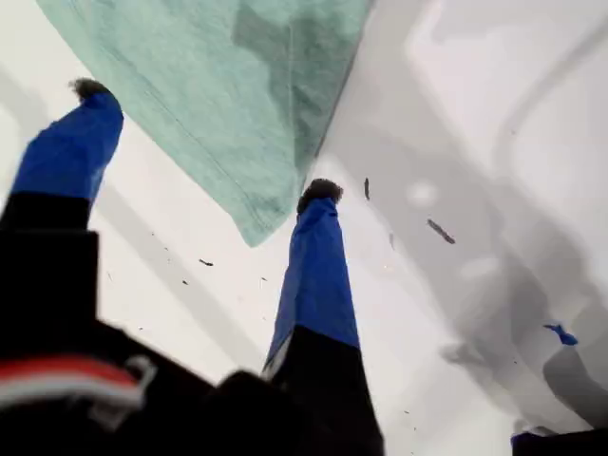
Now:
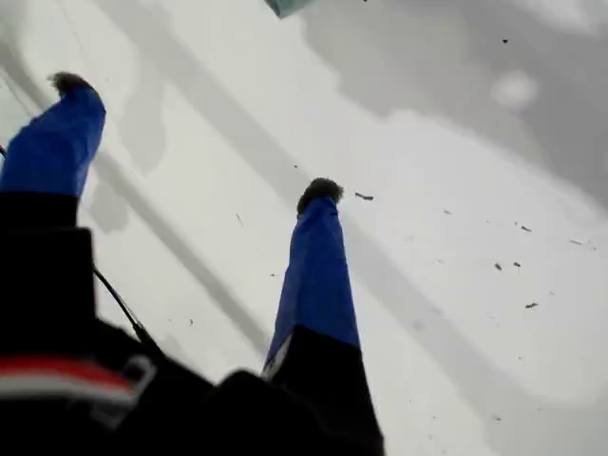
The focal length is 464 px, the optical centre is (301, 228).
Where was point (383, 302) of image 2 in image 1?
[235, 337]
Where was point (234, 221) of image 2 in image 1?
[112, 265]
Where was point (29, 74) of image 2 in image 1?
out of view
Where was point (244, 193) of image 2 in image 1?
[119, 241]
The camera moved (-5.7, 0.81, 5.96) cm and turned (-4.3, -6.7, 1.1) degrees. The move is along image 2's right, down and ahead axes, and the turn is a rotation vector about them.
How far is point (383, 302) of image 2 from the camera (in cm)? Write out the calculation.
Match in image 1: (235, 337)
Lens distortion: small
Corrected for the turn = (235, 337) rotated by (4.3, 6.7, -1.1) degrees = (292, 301)
Shift in x = 292 − 383 = -91 px
Pixels from centre = 292 − 301 = -9 px
Depth = (focal length × move right − pixels from centre × move ahead) ÷ shift = (464 × (-5.7) − (-9) × 5.96) ÷ (-91) = (-2644.8 − (-53.64)) ÷ (-91) = -2591.16 ÷ (-91) = 28.5 cm
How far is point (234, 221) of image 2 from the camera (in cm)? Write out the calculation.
Match in image 1: (112, 265)
Lens distortion: small
Corrected for the turn = (112, 265) rotated by (4.3, 6.7, -1.1) degrees = (174, 232)
Shift in x = 174 − 234 = -60 px
Pixels from centre = 174 − 301 = -127 px
Depth = (focal length × move right − pixels from centre × move ahead) ÷ shift = (464 × (-5.7) − (-127) × 5.96) ÷ (-60) = (-2644.8 − (-756.92)) ÷ (-60) = -1887.88 ÷ (-60) = 31.5 cm
